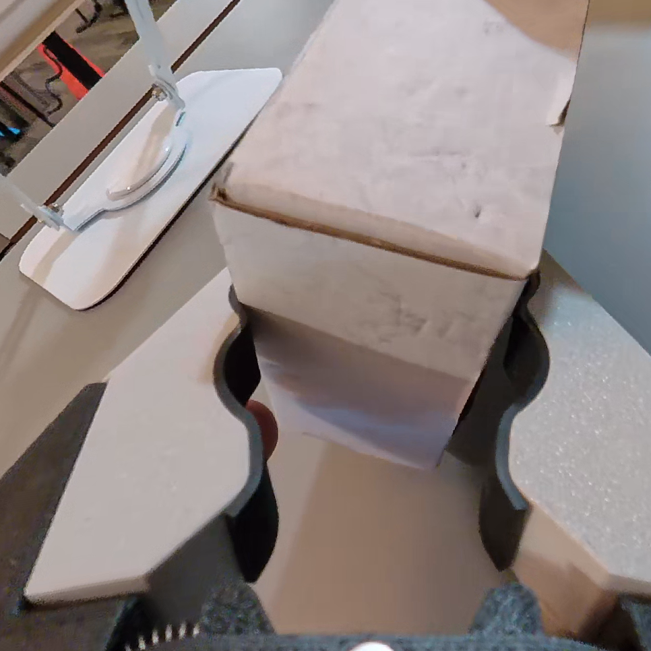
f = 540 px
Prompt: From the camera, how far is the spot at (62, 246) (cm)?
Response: 43.6 cm

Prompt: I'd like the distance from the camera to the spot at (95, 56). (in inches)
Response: 155.6 in

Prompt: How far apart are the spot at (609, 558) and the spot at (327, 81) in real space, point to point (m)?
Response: 0.087 m

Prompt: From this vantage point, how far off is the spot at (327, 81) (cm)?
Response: 9.8 cm

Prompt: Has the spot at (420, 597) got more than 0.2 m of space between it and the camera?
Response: No

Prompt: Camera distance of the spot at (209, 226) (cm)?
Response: 34.3 cm

